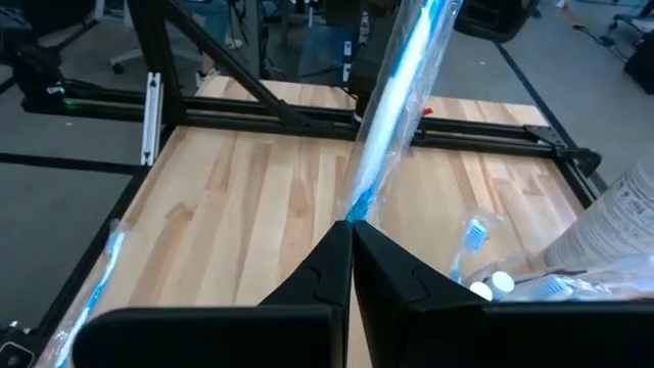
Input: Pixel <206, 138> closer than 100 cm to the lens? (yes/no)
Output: yes
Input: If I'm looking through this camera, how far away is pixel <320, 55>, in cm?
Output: 243.6 cm
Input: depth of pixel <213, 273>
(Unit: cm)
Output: 42.3 cm
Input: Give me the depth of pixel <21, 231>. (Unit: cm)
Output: 131.2 cm
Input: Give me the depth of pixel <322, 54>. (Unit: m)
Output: 2.451 m
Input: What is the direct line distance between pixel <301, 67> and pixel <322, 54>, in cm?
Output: 26.2 cm
